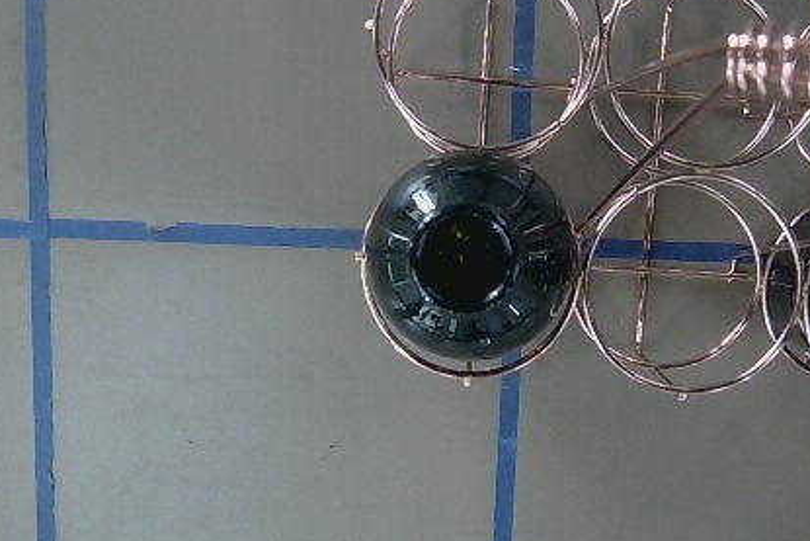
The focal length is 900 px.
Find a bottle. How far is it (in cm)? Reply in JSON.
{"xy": [471, 243], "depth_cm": 20.8}
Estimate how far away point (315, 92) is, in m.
0.45
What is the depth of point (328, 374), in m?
0.47
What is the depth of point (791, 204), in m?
0.46
